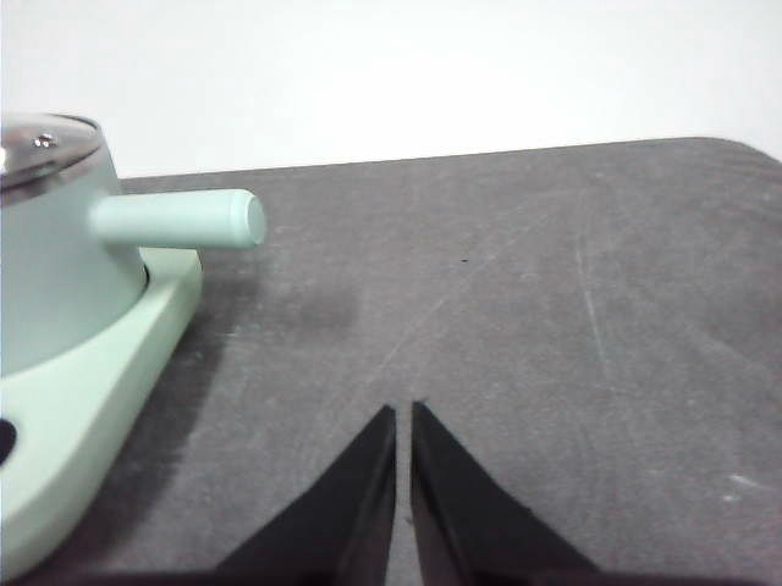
To bring the tool in line with the pot near 48,263, nudge it left.
The pot near 48,263 has a depth from the camera of 27 cm.
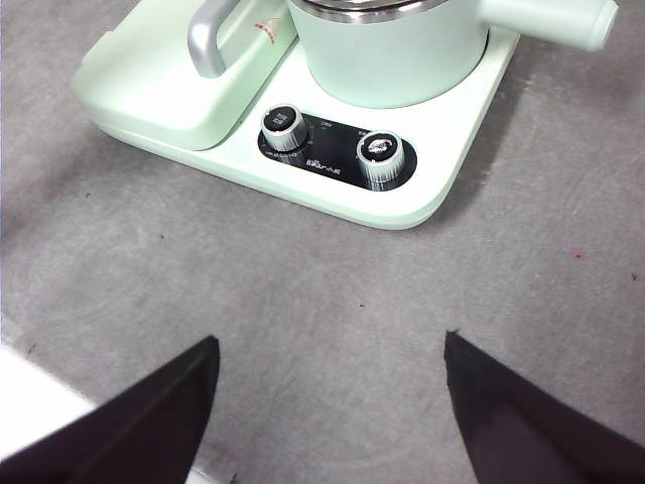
To bring the tool in line with the steamer near 399,61, nudge it right.
The steamer near 399,61 has a depth from the camera of 32 cm.
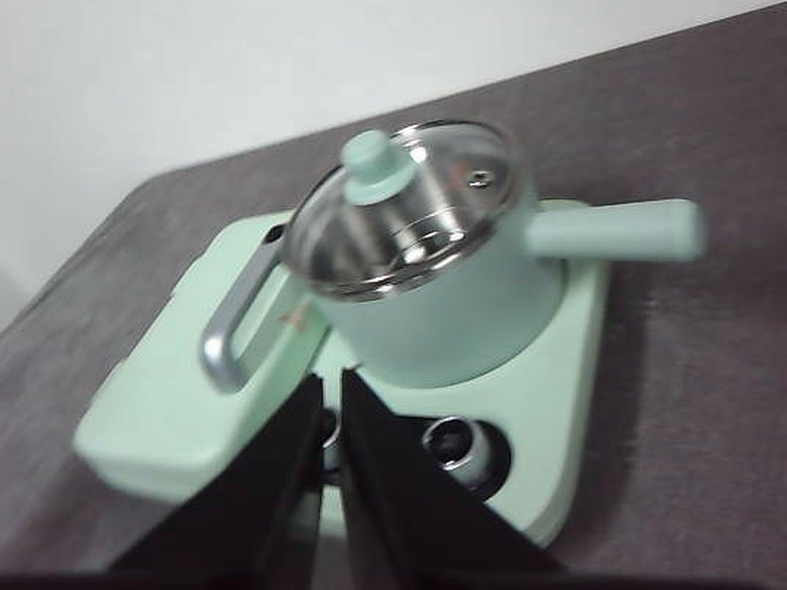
To bring the tool in line with the lid near 403,209, nudge it right.
The lid near 403,209 has a depth from the camera of 40 cm.
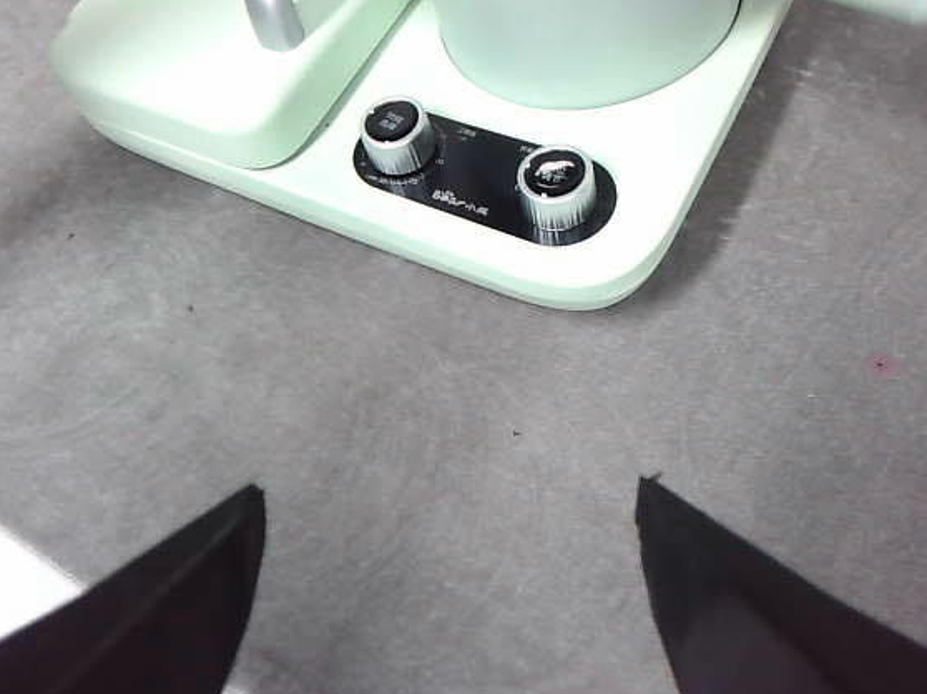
To bring the tool in line with the steamer near 583,14, nudge it right.
The steamer near 583,14 has a depth from the camera of 32 cm.
